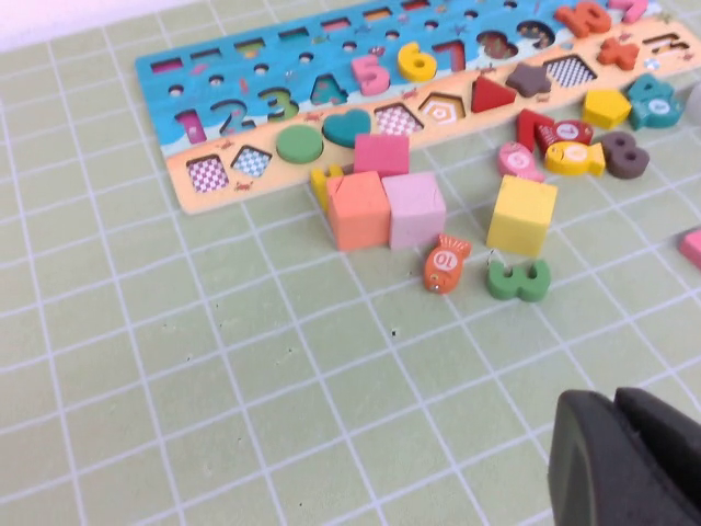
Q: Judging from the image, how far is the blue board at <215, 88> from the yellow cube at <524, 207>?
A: Straight-line distance, the blue board at <215, 88> to the yellow cube at <524, 207>: 10.4 inches.
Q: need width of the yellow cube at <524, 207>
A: Measured across, the yellow cube at <524, 207> comes to 1.4 inches.
